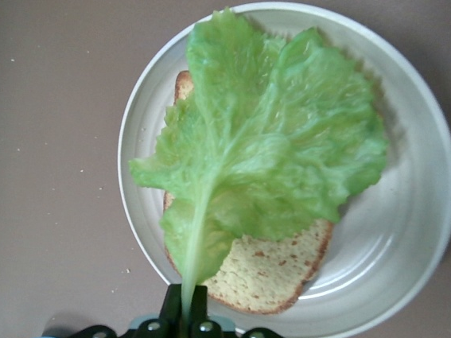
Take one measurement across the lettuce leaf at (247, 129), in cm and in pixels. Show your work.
Real size ≈ 12.4 cm
Opposite edges: (135, 180), (364, 77)
Size in pixels = sqrt((364 - 135)^2 + (180 - 77)^2) = 251 px
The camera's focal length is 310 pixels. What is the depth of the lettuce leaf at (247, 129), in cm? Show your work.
Depth = focal length * real size / size in pixels = 310 * 12.4 / 251 = 15.3 cm
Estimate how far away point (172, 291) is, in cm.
14.9
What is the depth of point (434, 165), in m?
0.140
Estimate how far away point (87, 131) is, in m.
0.273
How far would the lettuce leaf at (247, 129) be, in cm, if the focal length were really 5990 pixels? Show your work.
Depth = focal length * real size / size in pixels = 5990 * 12.4 / 251 = 295.9 cm
